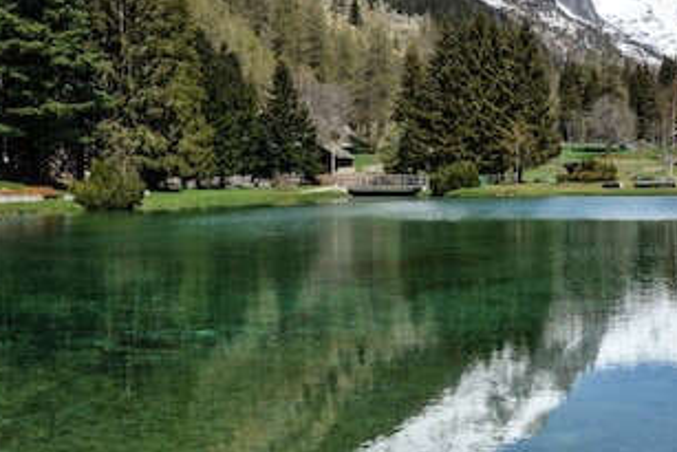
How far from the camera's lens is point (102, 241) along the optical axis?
114ft

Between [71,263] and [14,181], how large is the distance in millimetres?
37069

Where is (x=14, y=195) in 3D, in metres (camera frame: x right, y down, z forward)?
(-17.26, -1.69, 55.64)

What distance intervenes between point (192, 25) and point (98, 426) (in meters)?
71.7

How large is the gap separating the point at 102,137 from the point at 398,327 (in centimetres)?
5121

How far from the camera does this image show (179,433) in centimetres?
984

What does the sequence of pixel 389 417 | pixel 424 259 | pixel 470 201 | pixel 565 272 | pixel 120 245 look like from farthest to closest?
pixel 470 201, pixel 120 245, pixel 424 259, pixel 565 272, pixel 389 417

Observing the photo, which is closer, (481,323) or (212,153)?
(481,323)

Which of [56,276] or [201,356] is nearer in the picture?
[201,356]

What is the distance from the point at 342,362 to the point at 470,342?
7.31ft

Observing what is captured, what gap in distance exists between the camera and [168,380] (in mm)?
12336

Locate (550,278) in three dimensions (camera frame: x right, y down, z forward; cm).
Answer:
(463, 115, 2222)

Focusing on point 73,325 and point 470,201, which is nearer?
point 73,325

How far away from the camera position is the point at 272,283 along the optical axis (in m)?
22.5

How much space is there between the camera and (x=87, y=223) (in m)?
45.0

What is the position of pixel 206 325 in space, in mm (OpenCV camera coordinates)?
(-2108, 1579, 16646)

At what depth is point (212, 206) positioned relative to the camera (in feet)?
210

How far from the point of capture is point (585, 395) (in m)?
11.1

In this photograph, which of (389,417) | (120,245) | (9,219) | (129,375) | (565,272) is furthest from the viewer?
(9,219)

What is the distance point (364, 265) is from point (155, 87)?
45.9m

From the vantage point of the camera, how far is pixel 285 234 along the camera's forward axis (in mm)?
38319

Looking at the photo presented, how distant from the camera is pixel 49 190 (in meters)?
58.3

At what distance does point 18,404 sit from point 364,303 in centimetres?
865
